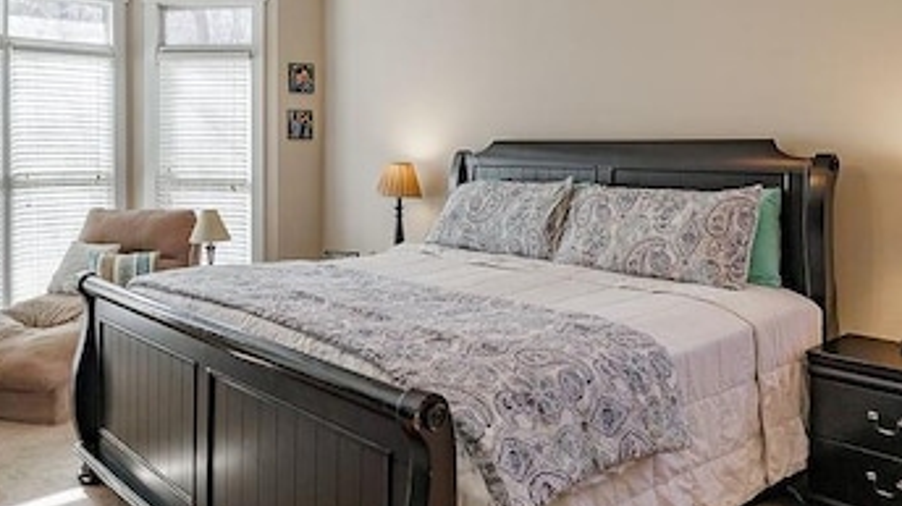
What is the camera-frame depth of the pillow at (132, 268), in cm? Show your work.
Opposite edges: (99, 269), (157, 265)
Real size across the line of sight ≈ 34.0 cm
Size in pixels = √((157 − 99)² + (269 − 265)²) = 58 px
Focal length ≈ 820 px
Depth = focal length × real size ÷ size in pixels = 820 × 34.0 ÷ 58 = 480.7 cm
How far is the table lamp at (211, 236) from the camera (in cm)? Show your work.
Opposite edges: (211, 207), (211, 265)
Real size across the line of sight ≈ 34.7 cm
Size in pixels = 265 − 207 = 58 px
Depth = focal length × real size ÷ size in pixels = 820 × 34.7 ÷ 58 = 490.6 cm
